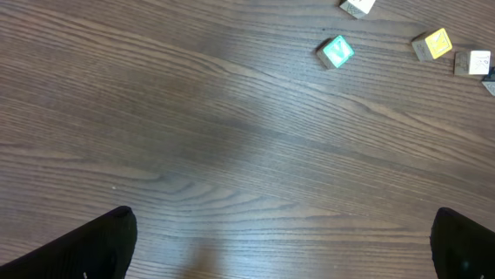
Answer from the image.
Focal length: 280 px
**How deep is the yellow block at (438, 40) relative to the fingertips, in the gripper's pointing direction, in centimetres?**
29.7 cm

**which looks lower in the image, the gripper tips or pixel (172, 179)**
the gripper tips

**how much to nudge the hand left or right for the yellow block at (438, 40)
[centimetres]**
right by 20.2 cm

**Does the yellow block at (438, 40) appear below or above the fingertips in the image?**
above

